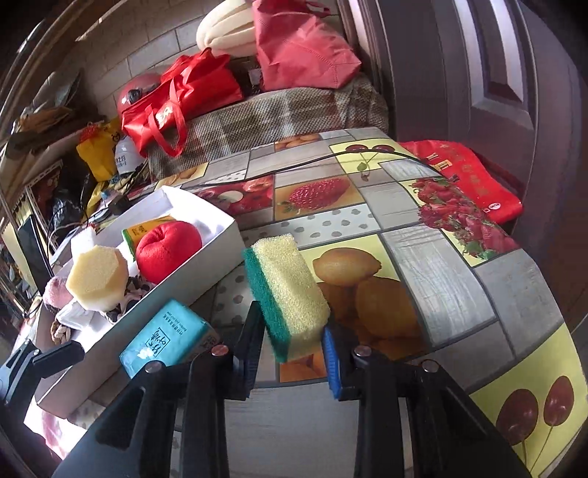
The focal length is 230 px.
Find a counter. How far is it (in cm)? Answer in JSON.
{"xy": [459, 279], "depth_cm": 13.7}
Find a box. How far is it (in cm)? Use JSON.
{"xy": [162, 298], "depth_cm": 15.6}
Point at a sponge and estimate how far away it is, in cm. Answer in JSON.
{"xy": [290, 294], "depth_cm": 10.4}
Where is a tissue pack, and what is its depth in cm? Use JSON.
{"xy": [165, 338], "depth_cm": 13.0}
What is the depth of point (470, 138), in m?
0.40
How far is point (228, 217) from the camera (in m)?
0.20
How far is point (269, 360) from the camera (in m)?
0.14
